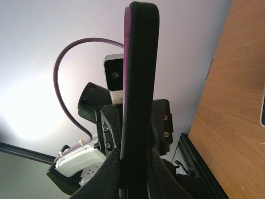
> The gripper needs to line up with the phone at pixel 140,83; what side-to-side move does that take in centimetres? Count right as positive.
0.2
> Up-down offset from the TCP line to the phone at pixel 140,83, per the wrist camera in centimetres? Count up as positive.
4.6
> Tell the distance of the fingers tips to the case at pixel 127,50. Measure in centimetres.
6.0
